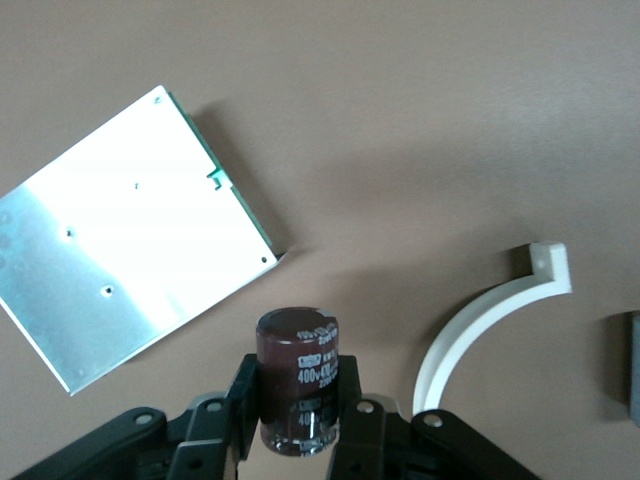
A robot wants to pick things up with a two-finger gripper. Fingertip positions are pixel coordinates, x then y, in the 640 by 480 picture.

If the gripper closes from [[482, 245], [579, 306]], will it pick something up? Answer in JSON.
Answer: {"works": true}

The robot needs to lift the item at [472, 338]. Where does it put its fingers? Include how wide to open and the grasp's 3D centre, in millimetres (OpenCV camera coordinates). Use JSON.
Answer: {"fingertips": [[450, 298], [487, 333]], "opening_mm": 30, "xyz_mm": [82, 40, 218]}

